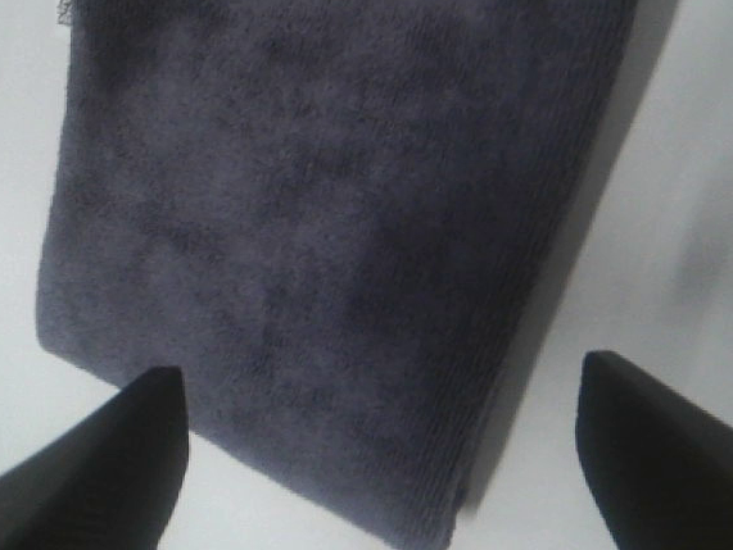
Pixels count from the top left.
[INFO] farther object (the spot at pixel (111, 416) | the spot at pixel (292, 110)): The spot at pixel (292, 110).
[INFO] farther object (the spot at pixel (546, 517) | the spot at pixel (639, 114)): The spot at pixel (546, 517).
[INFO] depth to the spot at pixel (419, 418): 16.3 cm.
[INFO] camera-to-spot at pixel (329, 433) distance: 17.6 cm.
